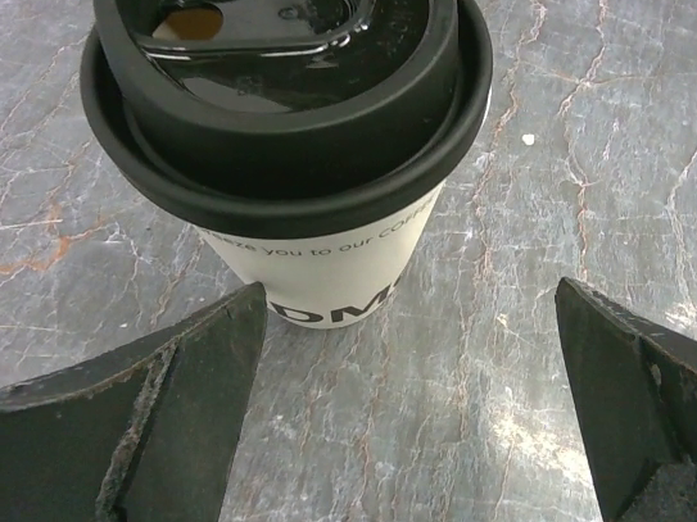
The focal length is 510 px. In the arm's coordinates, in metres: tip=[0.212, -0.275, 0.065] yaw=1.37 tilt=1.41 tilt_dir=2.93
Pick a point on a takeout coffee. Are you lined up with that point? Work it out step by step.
Takeout coffee: pixel (286, 75)
Where the gripper would land if lowered vertically: (412, 294)
Gap right in the image ≈ -0.027 m
Gap up in the image ≈ 0.008 m
Image right, in the arm's axes = (cos(yaw), sin(yaw)) = (cos(1.37), sin(1.37)) = (0.199, 0.980)
Image up, in the arm's axes = (-sin(yaw), cos(yaw)) = (-0.980, 0.199)
Move = gap right × image right + gap up × image up = -0.027 × (0.199, 0.980) + 0.008 × (-0.980, 0.199) = (-0.013, -0.025) m
Goal = tip + move = (0.212, -0.275) + (-0.013, -0.025) = (0.199, -0.300) m
Distance to move = √((-0.013)² + (-0.025)²) = 0.028 m
Lined up (within 0.02 m)? 0.028 ≥ 0.02, so no
